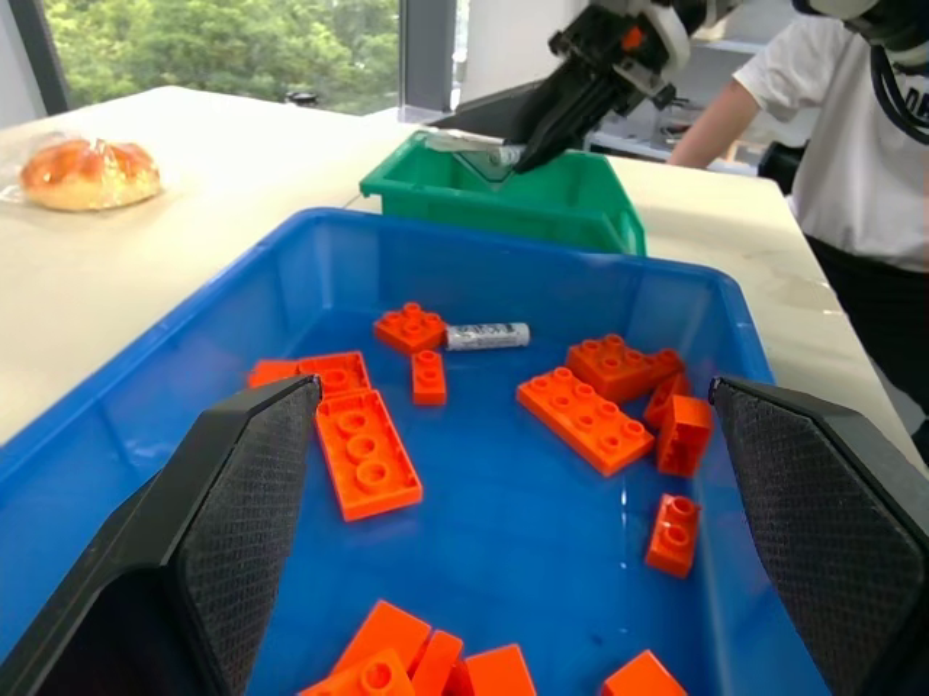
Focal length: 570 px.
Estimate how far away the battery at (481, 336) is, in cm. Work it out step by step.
Physical size ≈ 4.4 cm
Opposite edges: (447, 339), (529, 334)
Apparent size = √((529 - 447)² + (339 - 334)²) = 82 px
Distance from the camera = focal length × physical size / apparent size = 570 × 4.4 / 82 = 30.6 cm
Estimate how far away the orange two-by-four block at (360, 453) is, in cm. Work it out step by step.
Physical size ≈ 3.0 cm
Opposite edges: (327, 464), (399, 441)
Apparent size = √((399 - 327)² + (464 - 441)²) = 76 px
Distance from the camera = focal length × physical size / apparent size = 570 × 3.0 / 76 = 22.5 cm
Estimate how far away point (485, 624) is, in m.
0.18
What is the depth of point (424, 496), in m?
0.22
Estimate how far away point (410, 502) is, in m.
0.21
